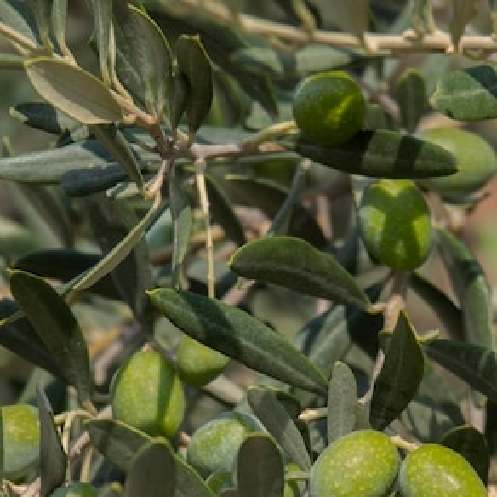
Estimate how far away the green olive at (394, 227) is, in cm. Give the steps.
Edges: (396, 180), (396, 272)
Actual size ≈ 2.2 cm
Size in pixels = 272 - 180 = 92 px
Focal length ≈ 3610 px
Depth = focal length * actual size / size in pixels = 3610 * 2.2 / 92 = 86.3 cm
